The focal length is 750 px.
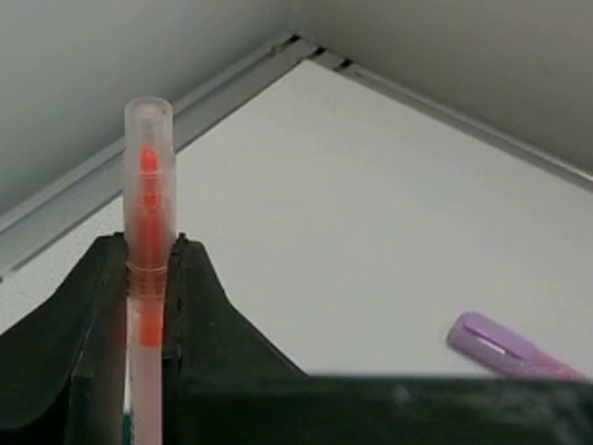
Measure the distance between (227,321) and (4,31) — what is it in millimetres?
389

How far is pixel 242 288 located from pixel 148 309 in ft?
1.10

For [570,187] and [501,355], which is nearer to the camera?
[501,355]

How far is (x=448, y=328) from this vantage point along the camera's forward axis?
483 millimetres

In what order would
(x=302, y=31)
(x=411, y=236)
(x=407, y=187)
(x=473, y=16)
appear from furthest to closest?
(x=302, y=31)
(x=473, y=16)
(x=407, y=187)
(x=411, y=236)

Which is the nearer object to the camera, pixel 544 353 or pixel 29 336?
pixel 29 336

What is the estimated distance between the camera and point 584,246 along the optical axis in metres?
0.57

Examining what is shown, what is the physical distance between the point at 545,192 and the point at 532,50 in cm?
15.3

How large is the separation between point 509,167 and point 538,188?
2.8cm

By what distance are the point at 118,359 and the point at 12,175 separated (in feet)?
1.42

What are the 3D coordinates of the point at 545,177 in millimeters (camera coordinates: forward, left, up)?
(626, -193, 37)

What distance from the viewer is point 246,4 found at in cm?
67.6

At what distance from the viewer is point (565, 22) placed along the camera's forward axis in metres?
0.66

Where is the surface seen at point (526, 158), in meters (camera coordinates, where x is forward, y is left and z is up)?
(0.643, -0.184, 0.053)

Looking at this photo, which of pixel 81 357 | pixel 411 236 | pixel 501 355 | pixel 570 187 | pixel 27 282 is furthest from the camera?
pixel 570 187

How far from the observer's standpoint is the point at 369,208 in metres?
0.55

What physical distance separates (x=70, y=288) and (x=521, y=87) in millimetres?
661

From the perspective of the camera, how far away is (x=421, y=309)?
1.608 feet

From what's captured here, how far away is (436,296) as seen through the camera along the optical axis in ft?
1.65

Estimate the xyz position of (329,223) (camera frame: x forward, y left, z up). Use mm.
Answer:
(532, -21, 0)

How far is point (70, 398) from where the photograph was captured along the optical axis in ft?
0.24

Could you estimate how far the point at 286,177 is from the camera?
0.56 meters

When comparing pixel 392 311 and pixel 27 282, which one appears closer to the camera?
pixel 27 282
